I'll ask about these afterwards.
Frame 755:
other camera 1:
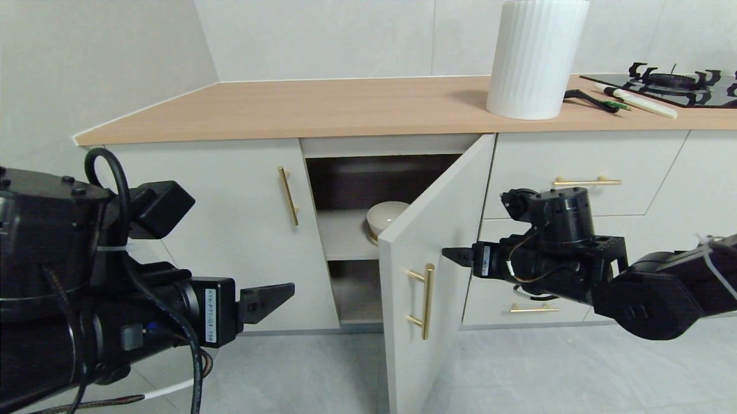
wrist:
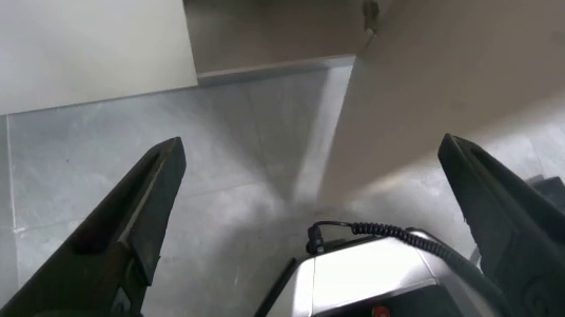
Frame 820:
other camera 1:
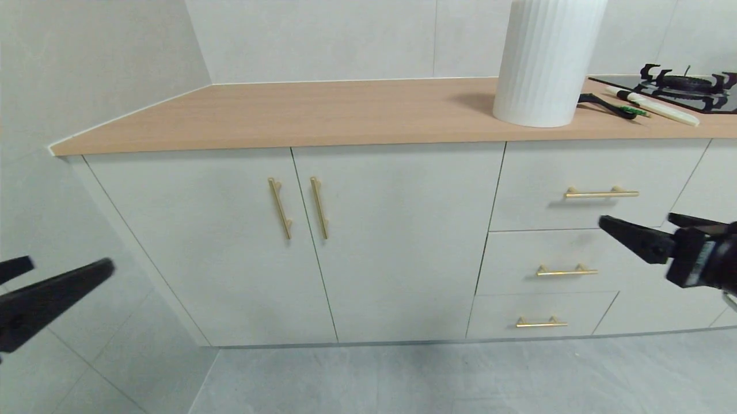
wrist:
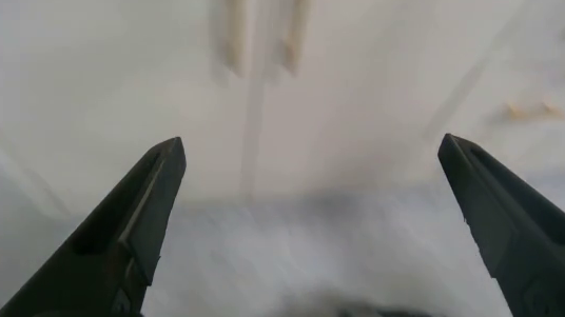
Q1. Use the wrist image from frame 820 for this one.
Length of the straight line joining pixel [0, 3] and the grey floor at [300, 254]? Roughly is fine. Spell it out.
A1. seventy-eight centimetres

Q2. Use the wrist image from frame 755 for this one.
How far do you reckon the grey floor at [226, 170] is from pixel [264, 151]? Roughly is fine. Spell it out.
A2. ten centimetres

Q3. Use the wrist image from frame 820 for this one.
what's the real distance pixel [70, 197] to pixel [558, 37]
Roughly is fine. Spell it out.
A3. ninety-seven centimetres

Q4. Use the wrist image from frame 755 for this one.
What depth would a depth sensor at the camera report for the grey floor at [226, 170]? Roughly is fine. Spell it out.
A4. seventy-eight centimetres

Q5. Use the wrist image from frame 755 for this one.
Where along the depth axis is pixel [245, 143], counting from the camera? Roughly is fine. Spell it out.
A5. eighty centimetres

